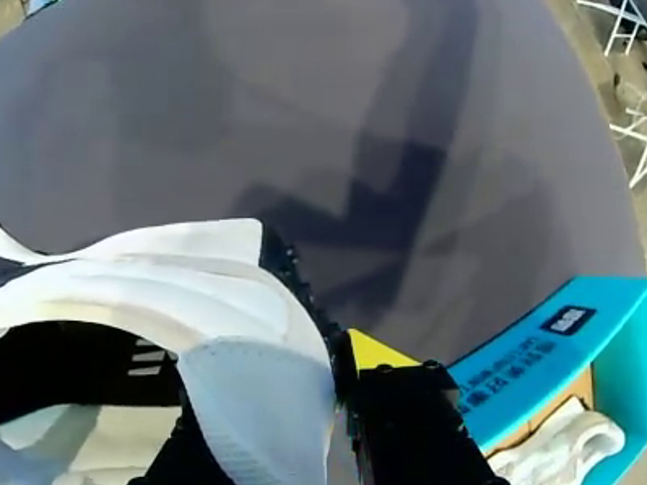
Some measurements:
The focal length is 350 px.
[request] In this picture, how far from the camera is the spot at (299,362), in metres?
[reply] Depth: 0.088 metres.
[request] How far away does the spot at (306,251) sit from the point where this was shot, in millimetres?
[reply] Estimated at 341 millimetres.
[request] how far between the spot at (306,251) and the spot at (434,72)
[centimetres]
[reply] approx 26.5 centimetres
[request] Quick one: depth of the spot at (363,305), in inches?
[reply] The depth is 13.7 inches.
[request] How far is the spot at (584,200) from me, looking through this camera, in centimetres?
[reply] The spot at (584,200) sits about 40.6 centimetres away.
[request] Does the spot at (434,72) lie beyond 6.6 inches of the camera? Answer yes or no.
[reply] Yes
